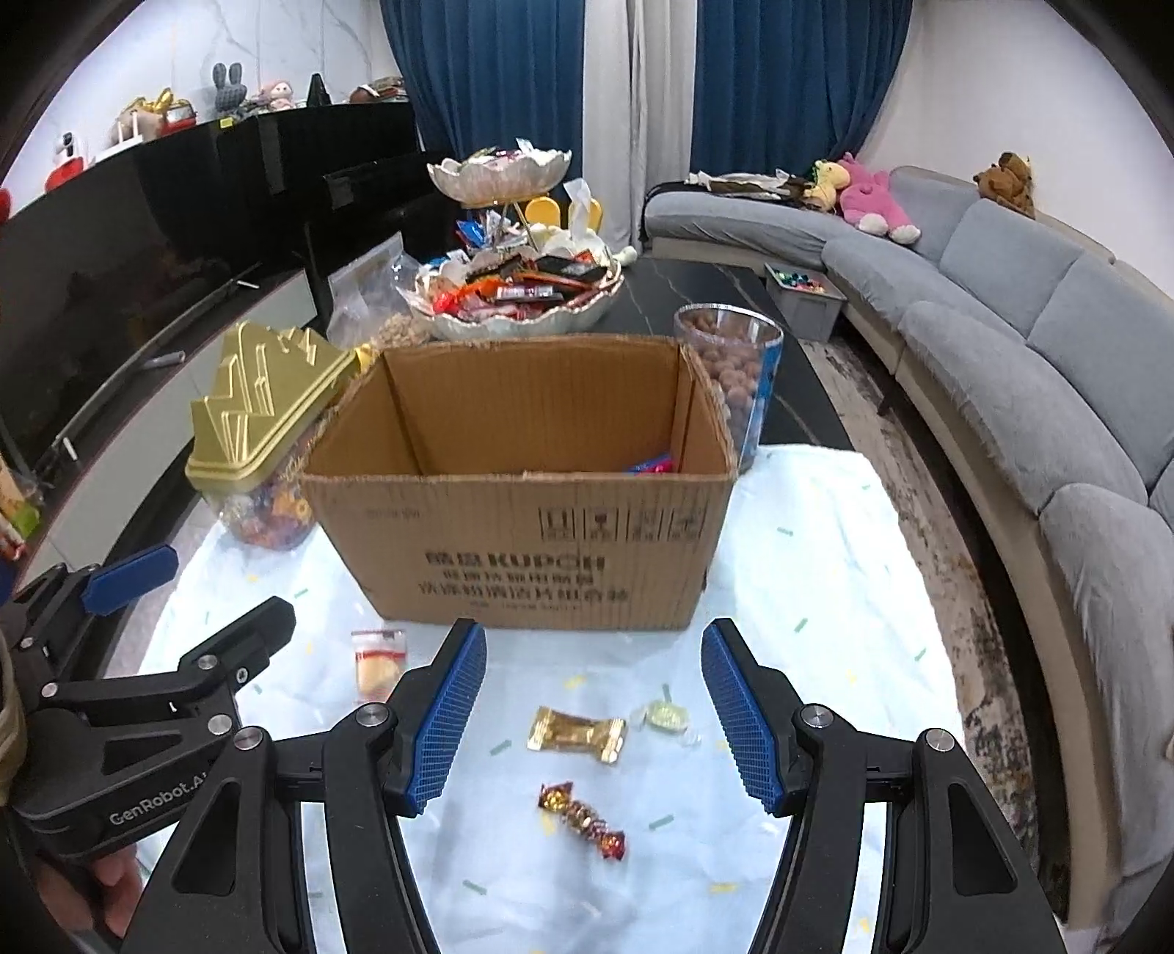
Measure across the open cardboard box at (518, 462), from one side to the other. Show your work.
Real span ≈ 20.3 cm
Edges: (516, 628), (520, 341)
Apparent span = √((520 − 516)² + (628 − 341)²) = 287 px
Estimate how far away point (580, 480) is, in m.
0.20
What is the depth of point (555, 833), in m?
0.22
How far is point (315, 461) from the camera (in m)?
0.22
